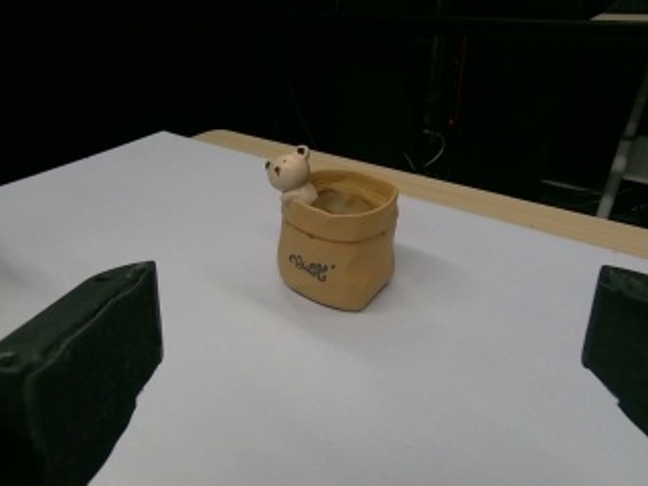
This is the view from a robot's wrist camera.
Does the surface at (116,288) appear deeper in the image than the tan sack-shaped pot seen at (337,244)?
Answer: no
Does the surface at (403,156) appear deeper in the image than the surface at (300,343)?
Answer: yes
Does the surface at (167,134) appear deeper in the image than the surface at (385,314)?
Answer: yes
